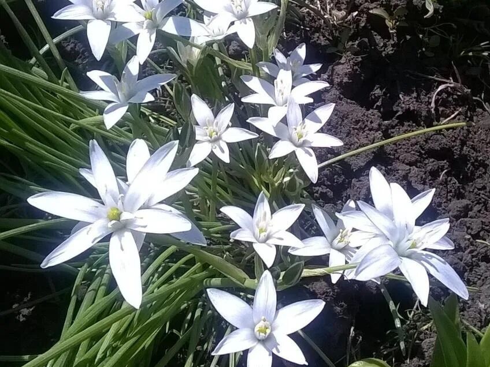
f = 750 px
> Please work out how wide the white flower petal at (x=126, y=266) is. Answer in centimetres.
0.7 cm
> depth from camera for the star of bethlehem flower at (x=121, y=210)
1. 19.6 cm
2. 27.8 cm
1
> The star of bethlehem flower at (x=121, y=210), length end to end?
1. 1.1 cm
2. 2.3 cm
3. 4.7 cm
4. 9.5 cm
3
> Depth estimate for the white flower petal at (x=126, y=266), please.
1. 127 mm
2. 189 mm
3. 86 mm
2
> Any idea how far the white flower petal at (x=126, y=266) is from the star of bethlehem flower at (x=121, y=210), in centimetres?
1.5 cm
